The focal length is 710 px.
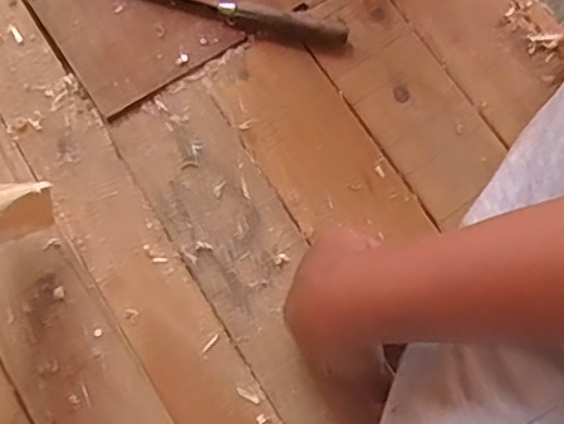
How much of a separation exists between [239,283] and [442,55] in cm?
25.3

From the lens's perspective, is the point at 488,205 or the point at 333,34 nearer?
the point at 488,205

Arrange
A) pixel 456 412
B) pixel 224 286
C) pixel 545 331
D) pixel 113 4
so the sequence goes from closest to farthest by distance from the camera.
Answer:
pixel 545 331
pixel 456 412
pixel 224 286
pixel 113 4

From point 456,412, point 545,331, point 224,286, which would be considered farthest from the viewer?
point 224,286

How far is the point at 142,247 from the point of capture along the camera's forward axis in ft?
1.805

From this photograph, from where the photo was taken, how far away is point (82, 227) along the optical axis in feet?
1.819

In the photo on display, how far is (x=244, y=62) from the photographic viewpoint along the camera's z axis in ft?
1.929

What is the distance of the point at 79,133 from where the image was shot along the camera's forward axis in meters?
0.577

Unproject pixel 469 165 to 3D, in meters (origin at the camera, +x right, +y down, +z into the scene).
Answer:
(0.149, -0.037, 0.558)

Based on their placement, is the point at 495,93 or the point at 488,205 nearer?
the point at 488,205

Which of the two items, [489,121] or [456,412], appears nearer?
[456,412]

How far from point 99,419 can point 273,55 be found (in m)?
0.315

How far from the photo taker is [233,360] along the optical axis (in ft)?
1.726

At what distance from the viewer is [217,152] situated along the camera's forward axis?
0.567 metres

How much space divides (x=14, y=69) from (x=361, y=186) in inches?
11.98

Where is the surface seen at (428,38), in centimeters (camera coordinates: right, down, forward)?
(12.3, -14.5, 58.8)

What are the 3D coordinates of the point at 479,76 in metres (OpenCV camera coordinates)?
(0.163, -0.112, 0.578)

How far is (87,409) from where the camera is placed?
515 millimetres

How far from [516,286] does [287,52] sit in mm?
319

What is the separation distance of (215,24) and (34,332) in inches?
11.28

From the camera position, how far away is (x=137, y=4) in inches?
23.64

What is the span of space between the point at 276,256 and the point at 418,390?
0.523 ft

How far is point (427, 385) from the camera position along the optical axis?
1.396 feet
